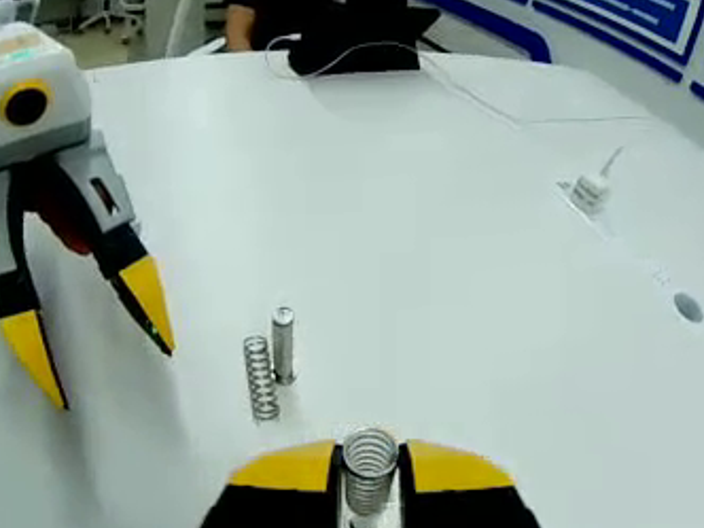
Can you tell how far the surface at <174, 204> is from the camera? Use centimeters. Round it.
~37 cm
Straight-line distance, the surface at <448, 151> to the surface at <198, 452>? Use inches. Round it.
~17 in
